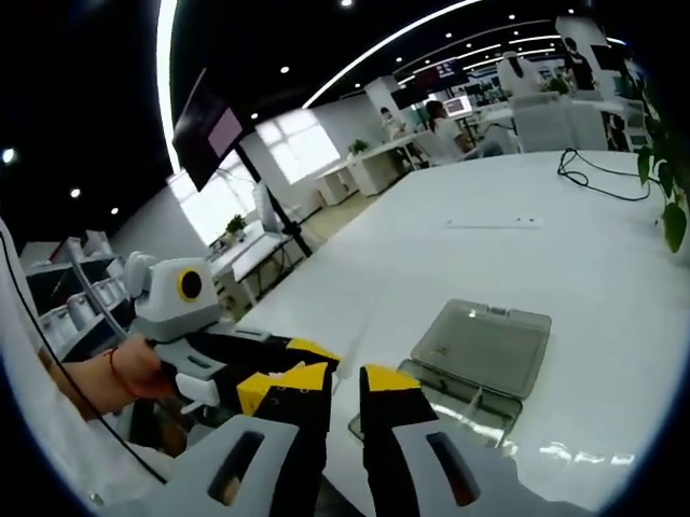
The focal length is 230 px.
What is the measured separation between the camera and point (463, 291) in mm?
353

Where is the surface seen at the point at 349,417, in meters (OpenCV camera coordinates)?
(0.006, 0.215, 0.268)

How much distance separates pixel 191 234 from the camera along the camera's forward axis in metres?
3.893

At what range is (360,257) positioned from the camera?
64.5 cm

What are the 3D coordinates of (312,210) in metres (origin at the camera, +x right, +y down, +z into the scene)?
(-0.775, -1.234, 5.156)

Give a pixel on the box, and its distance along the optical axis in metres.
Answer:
(453, 404), 0.213 metres

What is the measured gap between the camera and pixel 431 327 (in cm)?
29.2

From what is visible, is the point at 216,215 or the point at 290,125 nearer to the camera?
the point at 216,215

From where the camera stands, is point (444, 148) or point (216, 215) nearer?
point (444, 148)

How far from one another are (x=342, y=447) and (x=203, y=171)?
112.5 centimetres

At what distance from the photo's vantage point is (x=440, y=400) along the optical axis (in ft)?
0.744

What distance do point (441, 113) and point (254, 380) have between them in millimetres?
2234

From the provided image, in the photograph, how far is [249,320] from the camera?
0.682 m

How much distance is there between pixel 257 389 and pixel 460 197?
72.8 centimetres

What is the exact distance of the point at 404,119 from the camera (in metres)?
3.286

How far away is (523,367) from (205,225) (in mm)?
5014

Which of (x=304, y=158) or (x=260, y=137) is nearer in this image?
(x=260, y=137)

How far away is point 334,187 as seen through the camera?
15.426 ft
